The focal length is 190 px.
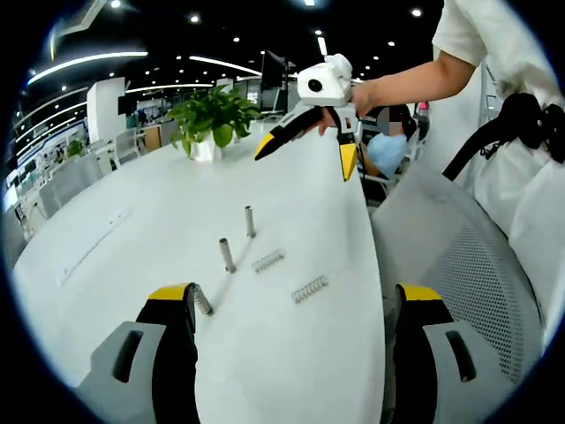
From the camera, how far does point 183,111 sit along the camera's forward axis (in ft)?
1.877

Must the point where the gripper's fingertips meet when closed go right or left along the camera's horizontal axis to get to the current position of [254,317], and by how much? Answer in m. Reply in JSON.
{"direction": "left", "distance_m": 0.047}

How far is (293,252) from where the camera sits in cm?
29.4

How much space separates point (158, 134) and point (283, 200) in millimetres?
4772

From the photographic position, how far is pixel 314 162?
0.678m

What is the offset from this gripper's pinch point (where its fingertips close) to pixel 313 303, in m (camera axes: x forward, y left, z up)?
(0.099, -0.025, -0.064)

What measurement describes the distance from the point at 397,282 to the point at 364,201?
237 millimetres

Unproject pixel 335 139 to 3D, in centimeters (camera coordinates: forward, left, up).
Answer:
(112.9, -28.6, 43.7)

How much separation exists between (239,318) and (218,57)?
19.738ft

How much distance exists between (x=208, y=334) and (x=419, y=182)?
0.391m

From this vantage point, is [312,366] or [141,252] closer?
[312,366]

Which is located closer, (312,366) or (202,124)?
(312,366)

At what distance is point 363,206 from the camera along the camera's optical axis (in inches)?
16.76

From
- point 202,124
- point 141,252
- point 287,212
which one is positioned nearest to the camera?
point 141,252

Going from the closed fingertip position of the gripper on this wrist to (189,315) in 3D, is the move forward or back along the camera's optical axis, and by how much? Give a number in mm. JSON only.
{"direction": "back", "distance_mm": 39}

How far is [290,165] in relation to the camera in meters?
0.638

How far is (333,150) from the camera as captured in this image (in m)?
0.867

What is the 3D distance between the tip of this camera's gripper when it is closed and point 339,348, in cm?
11.9

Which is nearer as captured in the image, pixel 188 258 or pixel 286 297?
pixel 286 297

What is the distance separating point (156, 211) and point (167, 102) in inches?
263.20

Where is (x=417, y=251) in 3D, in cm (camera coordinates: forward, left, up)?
(24.0, -19.7, -6.9)

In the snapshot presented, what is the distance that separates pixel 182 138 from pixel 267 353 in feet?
2.440

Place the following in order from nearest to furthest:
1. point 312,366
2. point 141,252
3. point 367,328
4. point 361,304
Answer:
point 312,366, point 367,328, point 361,304, point 141,252

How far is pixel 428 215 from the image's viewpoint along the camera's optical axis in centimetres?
24.1

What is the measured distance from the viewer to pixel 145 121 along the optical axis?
13.710 feet

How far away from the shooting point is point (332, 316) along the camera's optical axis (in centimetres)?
19.7

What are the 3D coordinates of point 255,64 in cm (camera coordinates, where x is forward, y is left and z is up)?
(454.7, 111.9, 444.0)
